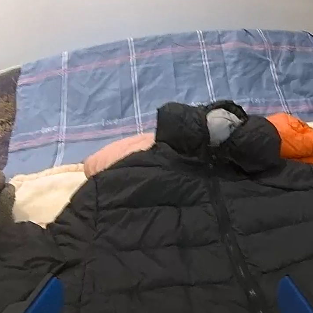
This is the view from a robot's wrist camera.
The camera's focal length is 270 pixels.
What is the distance between the camera and the point at column 53, row 53? -> 113.9 cm
Answer this for the image: the jacket at column 191, row 250 closer to the camera than the point at column 182, row 90? -> yes
Order the point at column 113, row 54 and the zip at column 235, row 255 by distance to the camera: which is closest? -> the zip at column 235, row 255
Any idea how far the zip at column 235, row 255 is from the jacket at column 191, row 250? -> 5.5 cm
Is the gap between the camera and the point at column 198, row 159 smaller than 32 cm? -> no
ok so the point at column 292, row 181 and the point at column 185, row 70, which one is further away from the camera in this shot -> the point at column 185, row 70
Would you say the point at column 92, row 80 lies more than 60 cm from where the camera is? -> yes
